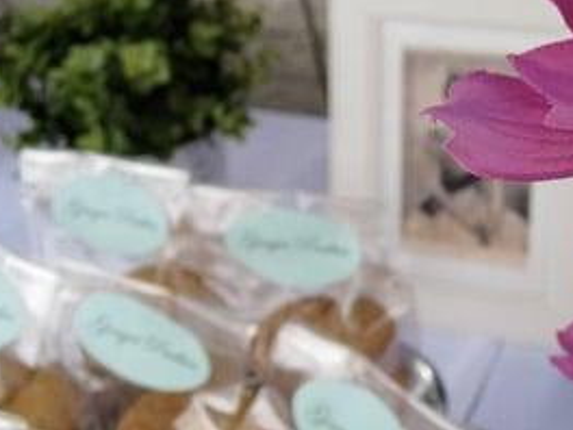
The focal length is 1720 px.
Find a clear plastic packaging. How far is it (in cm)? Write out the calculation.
Location: (289, 266)
Edge pixels: (179, 231), (411, 302)
Span in the image = √((411 - 179)² + (302 - 231)²) = 243 px
Real span ≈ 11.3 cm
Depth = focal length · real span / span in the image = 1720 · 11.3 / 243 = 80.0 cm
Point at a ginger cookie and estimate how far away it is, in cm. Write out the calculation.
Location: (333, 324)
Edge pixels: (261, 324), (393, 324)
Span in the image = 393 - 261 = 132 px
Real span ≈ 6.1 cm
Depth = focal length · real span / span in the image = 1720 · 6.1 / 132 = 79.5 cm
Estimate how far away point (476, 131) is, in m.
0.435
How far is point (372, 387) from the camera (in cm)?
69.9
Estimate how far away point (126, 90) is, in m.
0.875
